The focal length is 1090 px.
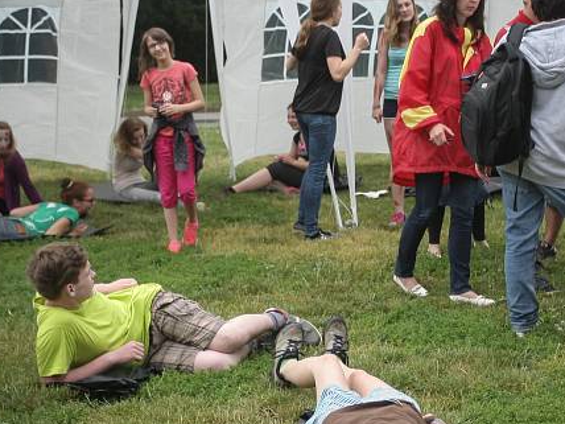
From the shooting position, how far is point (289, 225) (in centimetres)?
993

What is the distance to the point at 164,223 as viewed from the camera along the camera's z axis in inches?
404

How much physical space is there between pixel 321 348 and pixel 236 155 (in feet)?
23.3

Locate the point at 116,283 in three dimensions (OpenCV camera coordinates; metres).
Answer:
(-0.86, 0.37, 5.75)

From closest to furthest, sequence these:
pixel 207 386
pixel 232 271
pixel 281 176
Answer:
1. pixel 207 386
2. pixel 232 271
3. pixel 281 176

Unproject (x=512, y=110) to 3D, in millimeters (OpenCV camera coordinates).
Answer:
(1170, -517, 5476)

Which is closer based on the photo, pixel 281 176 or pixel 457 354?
pixel 457 354

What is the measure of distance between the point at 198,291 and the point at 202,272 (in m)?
0.57

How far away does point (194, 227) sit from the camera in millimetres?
9132

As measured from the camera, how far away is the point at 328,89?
30.0 feet

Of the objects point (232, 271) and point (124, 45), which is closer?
point (232, 271)

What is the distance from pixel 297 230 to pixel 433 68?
10.8ft

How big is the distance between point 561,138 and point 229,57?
743 cm

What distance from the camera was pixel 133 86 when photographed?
27264mm

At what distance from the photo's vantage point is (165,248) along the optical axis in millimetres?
9015

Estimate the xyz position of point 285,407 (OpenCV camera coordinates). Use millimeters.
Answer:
(16, 901, 5028)

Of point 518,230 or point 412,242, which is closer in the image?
point 518,230

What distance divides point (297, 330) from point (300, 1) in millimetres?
7764

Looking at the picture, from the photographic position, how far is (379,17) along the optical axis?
13377 mm

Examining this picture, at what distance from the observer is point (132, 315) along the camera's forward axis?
5634 millimetres

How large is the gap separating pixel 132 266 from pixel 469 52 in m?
3.20

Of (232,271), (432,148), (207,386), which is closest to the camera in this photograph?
(207,386)

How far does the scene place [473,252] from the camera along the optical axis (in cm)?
833
